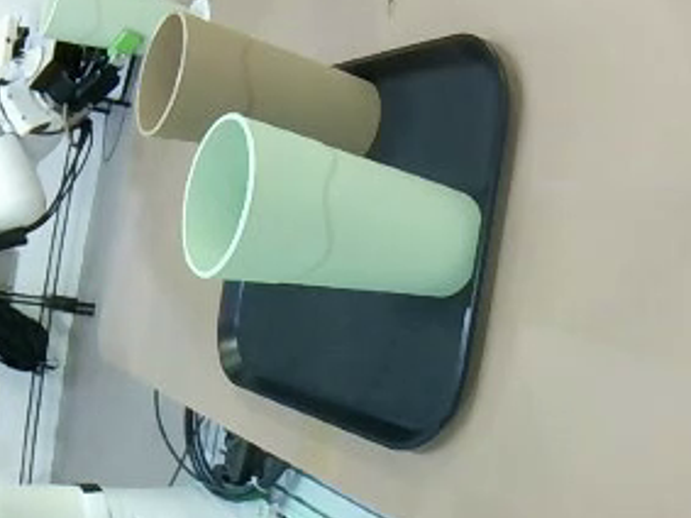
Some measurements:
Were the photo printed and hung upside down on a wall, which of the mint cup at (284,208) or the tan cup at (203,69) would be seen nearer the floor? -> The tan cup.
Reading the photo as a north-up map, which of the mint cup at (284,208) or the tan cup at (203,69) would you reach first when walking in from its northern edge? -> The tan cup.
